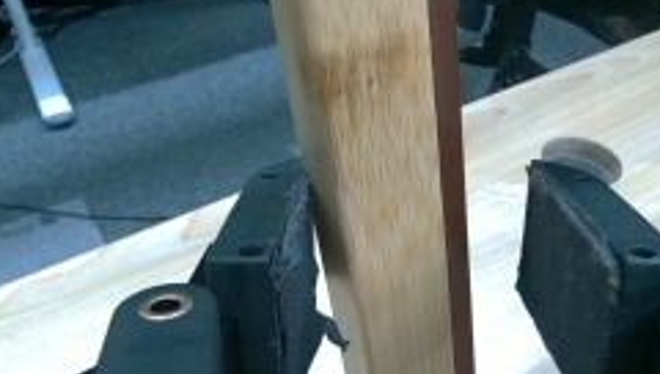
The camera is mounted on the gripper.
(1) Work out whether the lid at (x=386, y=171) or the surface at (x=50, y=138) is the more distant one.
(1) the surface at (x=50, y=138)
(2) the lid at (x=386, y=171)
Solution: 1
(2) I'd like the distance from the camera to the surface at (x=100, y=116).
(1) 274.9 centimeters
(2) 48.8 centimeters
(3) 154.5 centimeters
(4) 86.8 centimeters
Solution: 3
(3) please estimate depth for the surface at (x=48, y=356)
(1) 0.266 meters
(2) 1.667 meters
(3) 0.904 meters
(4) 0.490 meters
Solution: 1
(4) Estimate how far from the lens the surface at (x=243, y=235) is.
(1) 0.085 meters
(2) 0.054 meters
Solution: 1
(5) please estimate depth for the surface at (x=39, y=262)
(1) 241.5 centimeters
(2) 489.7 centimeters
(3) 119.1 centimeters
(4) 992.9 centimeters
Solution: 3
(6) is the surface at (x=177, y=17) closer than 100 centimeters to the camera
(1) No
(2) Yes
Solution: 1
